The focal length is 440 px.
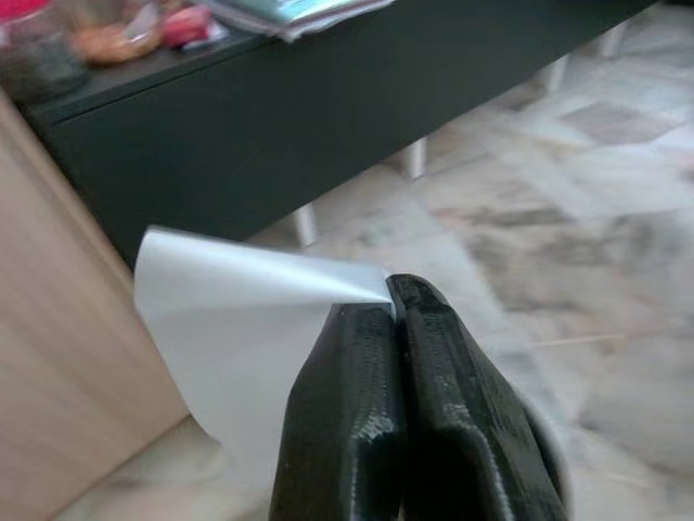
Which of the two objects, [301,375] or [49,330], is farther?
[49,330]

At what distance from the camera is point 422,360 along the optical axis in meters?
0.065

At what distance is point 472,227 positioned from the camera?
1.051 m

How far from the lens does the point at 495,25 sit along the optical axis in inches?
36.26

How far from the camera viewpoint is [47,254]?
429 mm

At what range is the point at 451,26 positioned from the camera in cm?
84.8

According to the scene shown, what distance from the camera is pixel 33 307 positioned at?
1.461 feet

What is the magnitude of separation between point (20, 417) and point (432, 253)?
30.80 inches

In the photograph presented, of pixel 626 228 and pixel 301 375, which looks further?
pixel 626 228

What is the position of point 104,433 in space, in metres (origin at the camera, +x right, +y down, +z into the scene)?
(-0.341, 0.249, 0.610)

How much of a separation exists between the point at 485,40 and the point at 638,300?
24.52 inches

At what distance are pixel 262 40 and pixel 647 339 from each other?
86.6 centimetres

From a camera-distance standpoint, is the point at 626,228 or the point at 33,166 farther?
the point at 626,228

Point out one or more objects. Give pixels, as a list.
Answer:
- thin white sheet (238, 327)

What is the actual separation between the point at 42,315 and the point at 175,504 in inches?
18.49

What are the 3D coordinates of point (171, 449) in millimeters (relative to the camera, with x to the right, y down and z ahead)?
(-325, 357, 804)

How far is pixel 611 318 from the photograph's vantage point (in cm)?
86.6

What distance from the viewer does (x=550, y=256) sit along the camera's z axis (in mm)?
973
